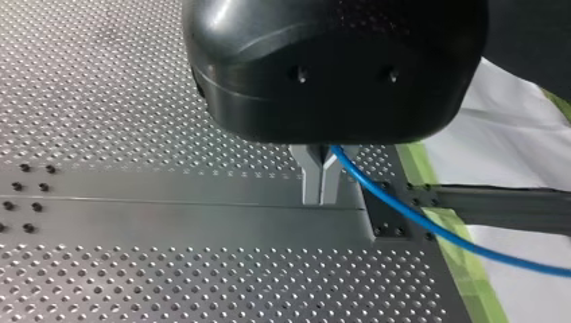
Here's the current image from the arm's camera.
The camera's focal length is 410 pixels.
- Is it the spot at pixel x=16, y=250 or the spot at pixel x=511, y=98 that's closer to the camera?
- The spot at pixel x=16, y=250
- Are the camera and the spot at pixel x=517, y=88 separated by more than 2000 millimeters?
- No
- The spot at pixel x=81, y=277 vs the spot at pixel x=171, y=62: is the first one farther from the camera?
- No
- I'd like to know which is nearer the camera: the spot at pixel x=377, y=242 or the spot at pixel x=63, y=57.
- The spot at pixel x=377, y=242
